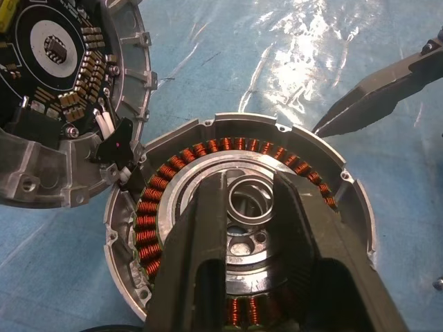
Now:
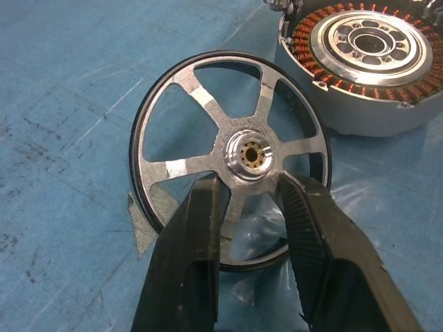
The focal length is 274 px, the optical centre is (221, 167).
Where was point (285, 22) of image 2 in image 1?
[122, 194]
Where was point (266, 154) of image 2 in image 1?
out of view
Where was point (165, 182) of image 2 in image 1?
out of view
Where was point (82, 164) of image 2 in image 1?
out of view
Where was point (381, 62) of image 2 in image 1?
[255, 241]
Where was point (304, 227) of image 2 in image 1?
on the gripper
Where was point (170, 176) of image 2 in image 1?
out of view
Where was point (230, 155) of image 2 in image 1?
out of view
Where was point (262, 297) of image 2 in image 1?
out of view
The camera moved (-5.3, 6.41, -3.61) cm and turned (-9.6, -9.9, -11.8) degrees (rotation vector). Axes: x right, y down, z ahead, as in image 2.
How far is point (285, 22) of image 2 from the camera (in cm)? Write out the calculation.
In image 1: (122, 194)
Lens distortion: small
Corrected for the turn = (122, 194) rotated by (9.6, 9.9, 11.8) degrees = (174, 133)
Parallax in x = 174 − 285 = -111 px
Pixels from centre = 174 − 221 = -47 px
Depth = (focal length × move right − pixels from centre × move ahead) / parallax = (274 × (-5.3) − (-47) × (-3.61)) / (-111) = (-1452.2 − 169.67) / (-111) = -1621.87 / (-111) = 14.6 cm
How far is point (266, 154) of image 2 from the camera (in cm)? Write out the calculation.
In image 1: out of view, so can't triangulate
Depth by eye ≈ 10.1 cm
